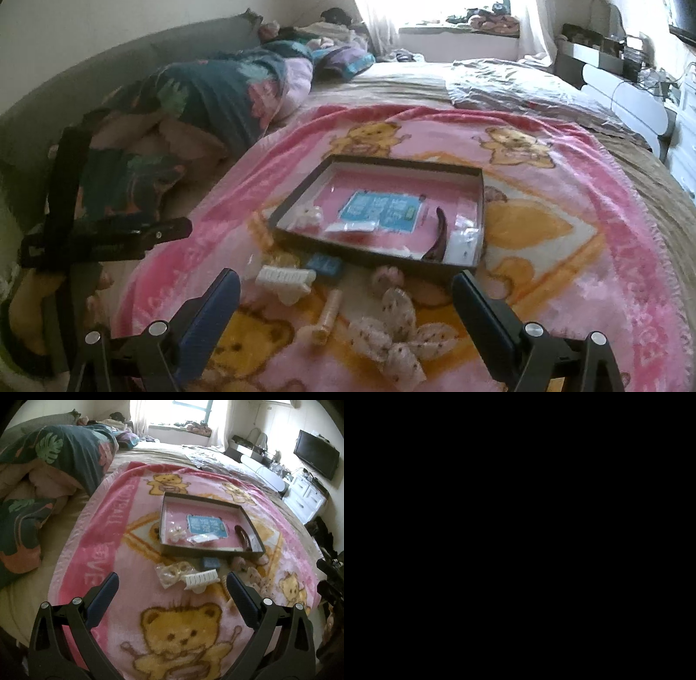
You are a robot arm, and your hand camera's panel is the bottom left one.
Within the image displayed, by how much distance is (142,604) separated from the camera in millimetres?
217

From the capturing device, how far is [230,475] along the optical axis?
0.799 meters

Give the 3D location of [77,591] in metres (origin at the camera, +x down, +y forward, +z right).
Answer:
(0.109, 0.205, -0.192)

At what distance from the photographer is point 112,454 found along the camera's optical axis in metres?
0.431

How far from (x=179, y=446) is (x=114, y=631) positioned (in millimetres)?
1699

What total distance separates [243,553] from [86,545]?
15.70 inches

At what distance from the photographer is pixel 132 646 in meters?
0.160

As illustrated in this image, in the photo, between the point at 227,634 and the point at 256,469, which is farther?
the point at 256,469

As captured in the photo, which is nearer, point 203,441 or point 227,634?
point 227,634

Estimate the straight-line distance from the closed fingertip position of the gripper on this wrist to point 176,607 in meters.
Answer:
0.132

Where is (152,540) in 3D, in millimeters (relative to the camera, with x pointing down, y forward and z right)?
(7, 331, -49)

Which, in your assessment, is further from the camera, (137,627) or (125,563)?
(125,563)

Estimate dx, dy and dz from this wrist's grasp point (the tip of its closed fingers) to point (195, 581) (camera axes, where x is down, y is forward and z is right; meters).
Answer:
(0.046, 0.101, 0.044)

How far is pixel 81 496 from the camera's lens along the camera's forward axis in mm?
439

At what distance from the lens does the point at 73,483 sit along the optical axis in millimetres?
323

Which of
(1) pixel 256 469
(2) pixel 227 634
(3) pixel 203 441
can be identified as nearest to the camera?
(2) pixel 227 634

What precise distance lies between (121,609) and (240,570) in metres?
0.285

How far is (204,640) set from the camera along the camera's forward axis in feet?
0.584

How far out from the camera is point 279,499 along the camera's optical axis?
2.662ft

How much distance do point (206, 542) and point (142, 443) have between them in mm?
1446

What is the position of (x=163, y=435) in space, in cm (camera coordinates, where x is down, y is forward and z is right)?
(-206.2, 209.5, -17.4)

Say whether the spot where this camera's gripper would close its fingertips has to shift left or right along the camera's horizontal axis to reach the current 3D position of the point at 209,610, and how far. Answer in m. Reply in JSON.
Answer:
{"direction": "right", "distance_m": 0.073}

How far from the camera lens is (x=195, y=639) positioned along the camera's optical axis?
0.181 m

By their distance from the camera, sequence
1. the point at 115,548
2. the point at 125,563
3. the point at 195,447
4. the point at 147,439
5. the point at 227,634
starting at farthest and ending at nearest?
the point at 147,439 > the point at 195,447 > the point at 115,548 > the point at 125,563 > the point at 227,634

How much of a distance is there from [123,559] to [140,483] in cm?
36.3

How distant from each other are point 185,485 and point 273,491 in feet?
2.951

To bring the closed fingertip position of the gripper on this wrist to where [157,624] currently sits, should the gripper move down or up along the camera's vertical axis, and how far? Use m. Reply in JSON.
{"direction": "down", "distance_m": 0.116}
